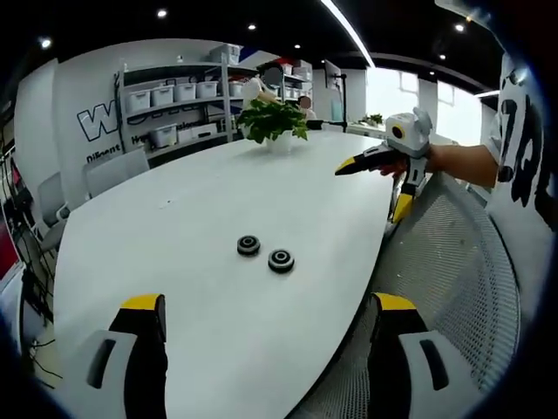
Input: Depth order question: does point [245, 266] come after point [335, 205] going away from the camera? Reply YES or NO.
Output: NO
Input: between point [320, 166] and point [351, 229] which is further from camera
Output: Point [320, 166], I'd say.
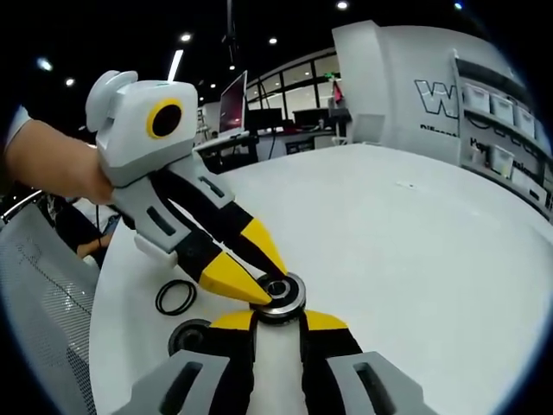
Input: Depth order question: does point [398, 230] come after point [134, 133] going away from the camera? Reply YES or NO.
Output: YES
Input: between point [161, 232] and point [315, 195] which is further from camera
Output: Point [315, 195], I'd say.
